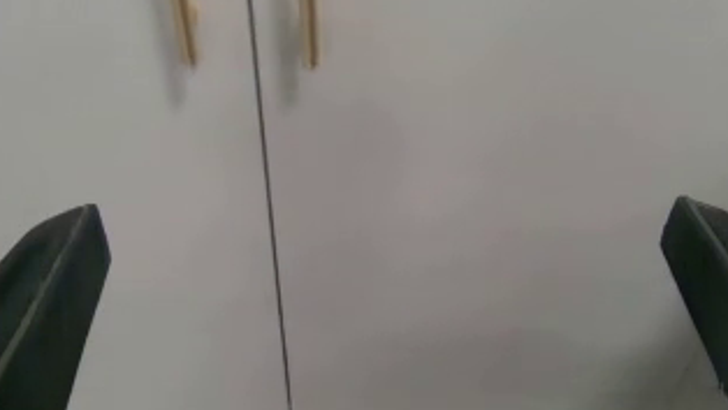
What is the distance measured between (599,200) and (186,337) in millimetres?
402

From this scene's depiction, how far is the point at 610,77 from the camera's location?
21.92 inches

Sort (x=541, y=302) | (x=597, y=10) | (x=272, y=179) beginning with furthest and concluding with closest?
1. (x=541, y=302)
2. (x=272, y=179)
3. (x=597, y=10)

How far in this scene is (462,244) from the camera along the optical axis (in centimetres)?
65.6

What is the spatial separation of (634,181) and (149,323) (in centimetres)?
45.3

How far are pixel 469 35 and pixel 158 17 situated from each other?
21.3 centimetres

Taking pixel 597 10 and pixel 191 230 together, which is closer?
pixel 597 10

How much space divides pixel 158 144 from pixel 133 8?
0.365 ft

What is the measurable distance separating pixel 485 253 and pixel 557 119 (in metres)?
0.143

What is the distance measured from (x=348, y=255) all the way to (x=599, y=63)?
25.8 cm

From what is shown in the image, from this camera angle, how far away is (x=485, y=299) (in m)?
0.702

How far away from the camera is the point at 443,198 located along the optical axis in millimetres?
624

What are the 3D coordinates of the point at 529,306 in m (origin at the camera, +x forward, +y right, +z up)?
(0.710, 0.153, -0.096)

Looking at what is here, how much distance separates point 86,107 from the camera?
22.16 inches

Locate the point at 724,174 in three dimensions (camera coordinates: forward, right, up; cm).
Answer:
(61.5, 28.5, 2.3)

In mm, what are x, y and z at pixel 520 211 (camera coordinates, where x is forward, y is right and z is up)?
(635, 128, -6)

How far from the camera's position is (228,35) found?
0.529 metres

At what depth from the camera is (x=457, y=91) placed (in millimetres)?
561

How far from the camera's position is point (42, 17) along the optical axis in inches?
20.37

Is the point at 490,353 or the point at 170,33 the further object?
the point at 490,353

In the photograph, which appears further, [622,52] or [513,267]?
[513,267]

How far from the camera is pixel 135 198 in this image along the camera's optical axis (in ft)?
2.026

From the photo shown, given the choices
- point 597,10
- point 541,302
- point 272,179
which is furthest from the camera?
point 541,302
